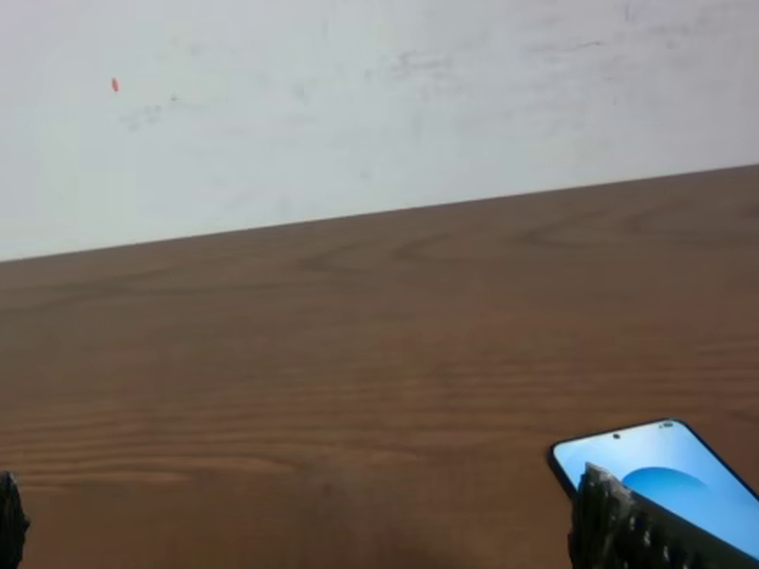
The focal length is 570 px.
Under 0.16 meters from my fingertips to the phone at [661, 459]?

no

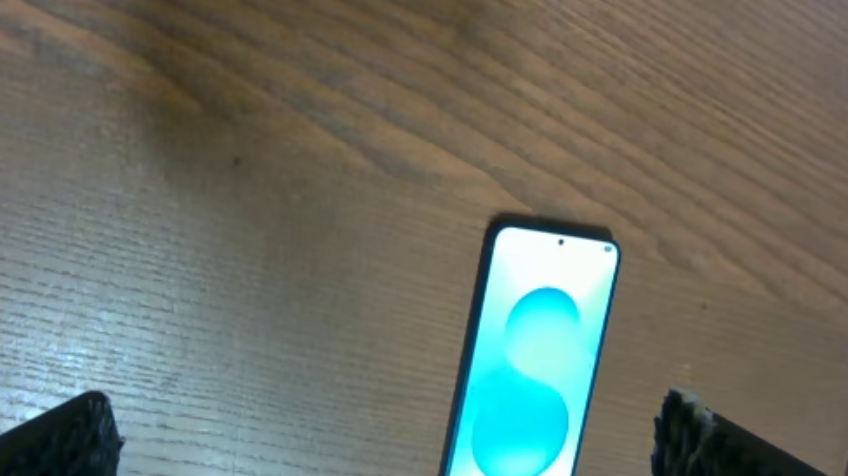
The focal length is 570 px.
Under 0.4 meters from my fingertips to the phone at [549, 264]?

yes

